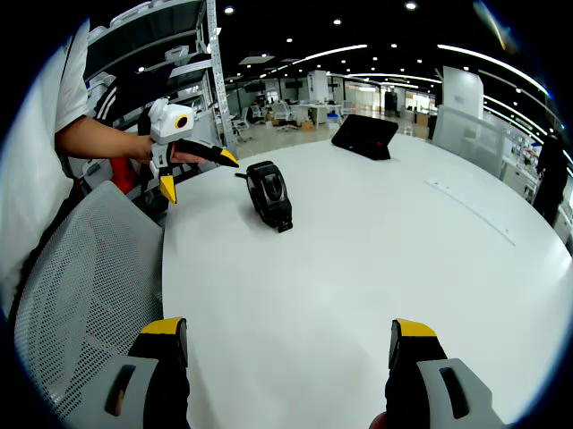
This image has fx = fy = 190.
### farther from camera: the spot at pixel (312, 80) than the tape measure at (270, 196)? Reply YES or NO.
YES

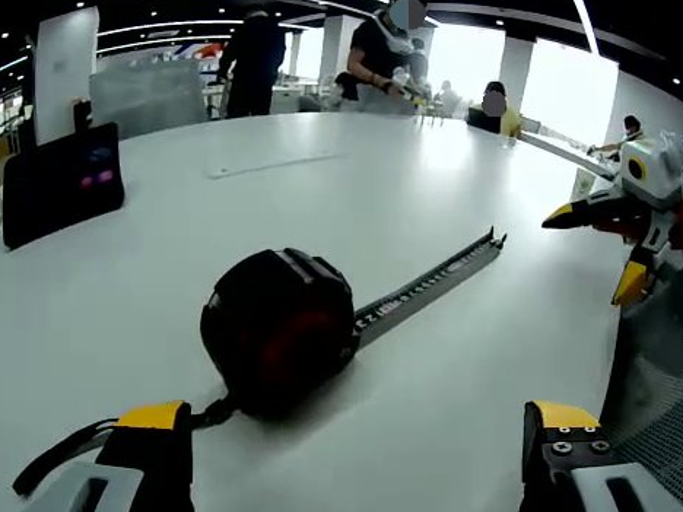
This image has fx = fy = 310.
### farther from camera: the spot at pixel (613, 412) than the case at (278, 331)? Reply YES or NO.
YES

